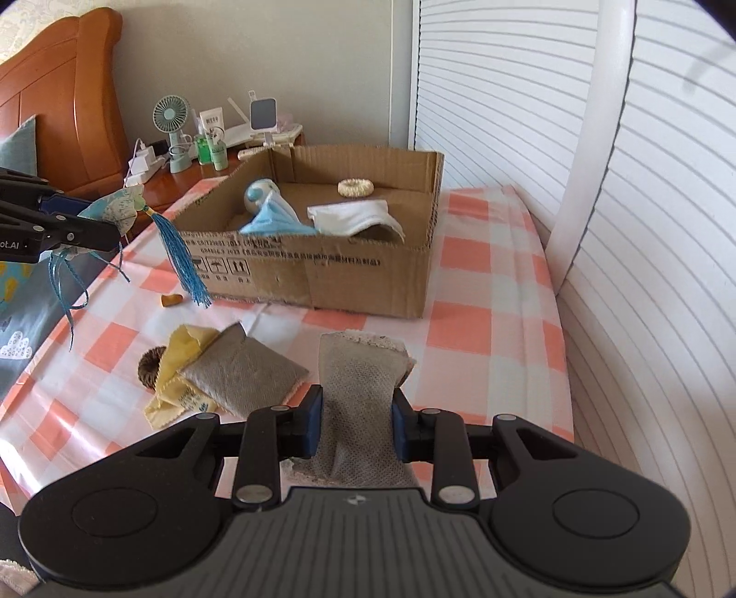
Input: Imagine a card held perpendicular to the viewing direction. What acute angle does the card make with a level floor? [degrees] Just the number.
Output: 46
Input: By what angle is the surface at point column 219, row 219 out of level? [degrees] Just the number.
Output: 86
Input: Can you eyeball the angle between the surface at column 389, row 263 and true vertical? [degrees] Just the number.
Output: 1
